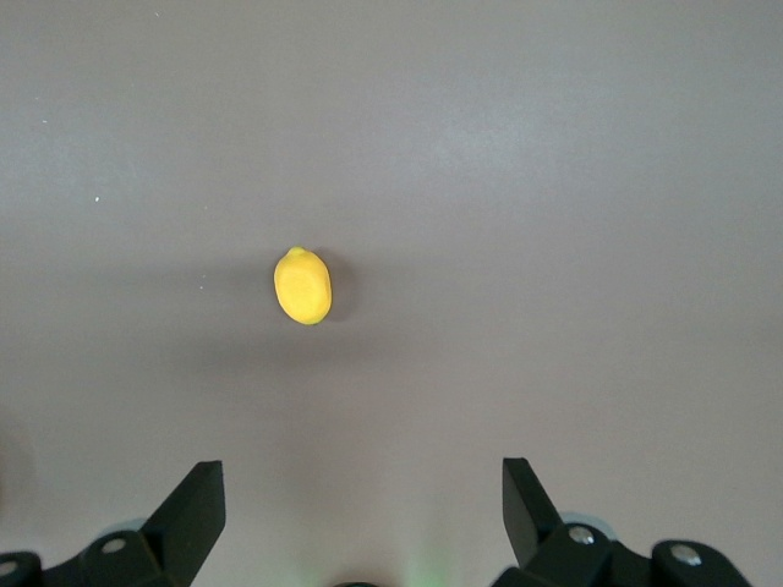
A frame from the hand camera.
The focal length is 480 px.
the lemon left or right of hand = left
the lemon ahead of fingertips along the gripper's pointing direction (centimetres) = 36.3
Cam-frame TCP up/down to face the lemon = up
